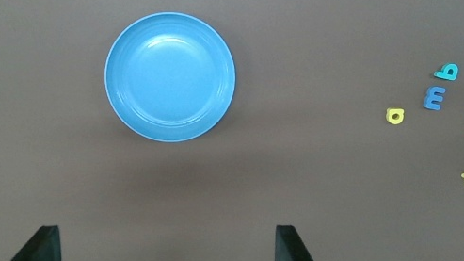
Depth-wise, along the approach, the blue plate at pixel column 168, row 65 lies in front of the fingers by 411 mm.
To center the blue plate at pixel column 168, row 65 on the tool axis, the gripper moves 26 mm to the left and 73 mm up.
